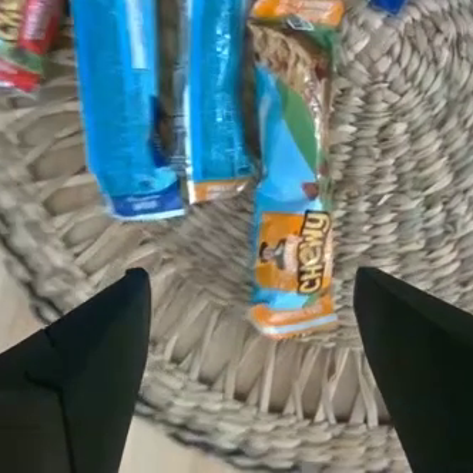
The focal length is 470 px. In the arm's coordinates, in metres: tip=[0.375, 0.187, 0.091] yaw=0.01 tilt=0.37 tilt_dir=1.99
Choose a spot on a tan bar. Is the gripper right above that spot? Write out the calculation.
Tan bar: at (292, 231)
Going straight down, the gripper lands at: (275, 259)
Offset right in the picture ≈ 0.006 m
Offset up in the picture ≈ 0.010 m
Picture right, in the arm's axes = (cos(yaw), sin(yaw)) = (cos(0.01), sin(0.01)) = (1.000, 0.010)
Picture up, in the arm's axes = (-sin(yaw), cos(yaw)) = (-0.010, 1.000)
Move = offset right × picture right + offset up × picture up = 0.006 × (1.000, 0.010) + 0.010 × (-0.010, 1.000) = (0.006, 0.010) m
Target = tip + move = (0.375, 0.187) + (0.006, 0.010) = (0.381, 0.197) m
Distance to move = √(0.006² + 0.010²) = 0.012 m
Lined up (within 0.02 m)? 0.012 < 0.02, so yes
